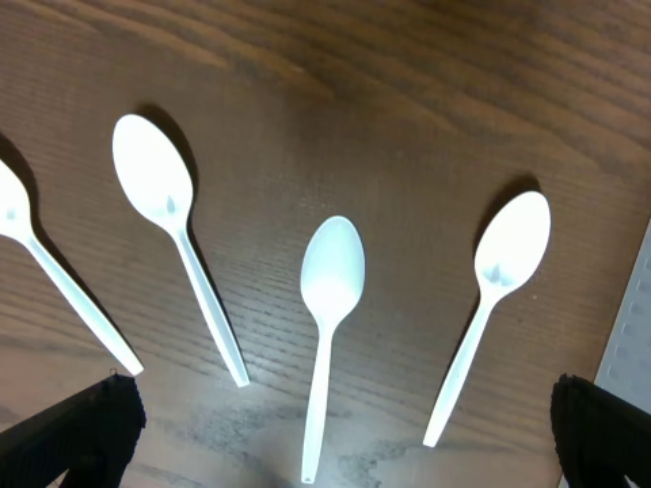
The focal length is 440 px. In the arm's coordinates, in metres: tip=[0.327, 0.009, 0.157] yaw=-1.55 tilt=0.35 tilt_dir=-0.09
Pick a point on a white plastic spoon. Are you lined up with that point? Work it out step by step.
White plastic spoon: at (149, 163)
Spot straight below the gripper: (327, 273)
Offset right in the picture ≈ -0.099 m
Offset up in the picture ≈ 0.062 m
Picture right, in the arm's axes = (cos(yaw), sin(yaw)) = (cos(-1.55), sin(-1.55)) = (0.021, -1.000)
Picture up, in the arm's axes = (-sin(yaw), cos(yaw)) = (1.000, 0.021)
Move = offset right · picture right + offset up · picture up = -0.099 · (0.021, -1.000) + 0.062 · (1.000, 0.021) = (0.060, 0.100) m
New position = tip + move = (0.327, 0.009) + (0.060, 0.100) = (0.387, 0.109) m
Distance to move = √(0.060² + 0.100²) = 0.117 m
Lined up (within 0.02 m)? 0.117 ≥ 0.02, so no
